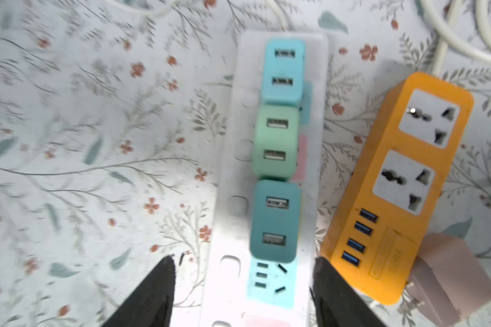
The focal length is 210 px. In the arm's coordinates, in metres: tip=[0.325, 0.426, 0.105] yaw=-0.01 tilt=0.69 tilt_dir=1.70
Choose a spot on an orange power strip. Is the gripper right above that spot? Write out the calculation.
Orange power strip: pixel (401, 176)
Spot straight below the gripper: (251, 257)
Gap right in the image ≈ 0.107 m
Gap up in the image ≈ 0.045 m
Image right, in the arm's axes = (cos(yaw), sin(yaw)) = (cos(-0.01), sin(-0.01)) = (1.000, -0.010)
Image up, in the arm's axes = (-sin(yaw), cos(yaw)) = (0.010, 1.000)
Move = gap right × image right + gap up × image up = 0.107 × (1.000, -0.010) + 0.045 × (0.010, 1.000) = (0.107, 0.044) m
Goal = tip + move = (0.325, 0.426) + (0.107, 0.044) = (0.432, 0.470) m
Length of the move = √(0.107² + 0.044²) = 0.116 m
Lined up (within 0.02 m)? 0.116 ≥ 0.02, so no
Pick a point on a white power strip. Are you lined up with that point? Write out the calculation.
White power strip: pixel (224, 251)
Spot straight below the gripper: (251, 257)
Gap right in the image ≈ -0.024 m
Gap up in the image ≈ -0.008 m (as if seen from straight overhead; perspective puts the point's pixel above the landing spot)
Image right, in the arm's axes = (cos(yaw), sin(yaw)) = (cos(-0.01), sin(-0.01)) = (1.000, -0.010)
Image up, in the arm's axes = (-sin(yaw), cos(yaw)) = (0.010, 1.000)
Move = gap right × image right + gap up × image up = -0.024 × (1.000, -0.010) + (-0.008) × (0.010, 1.000) = (-0.024, -0.008) m
Goal = tip + move = (0.325, 0.426) + (-0.024, -0.008) = (0.301, 0.418) m
Length of the move = √((-0.024)² + (-0.008)²) = 0.025 m
Lined up (within 0.02 m)? 0.025 ≥ 0.02, so no
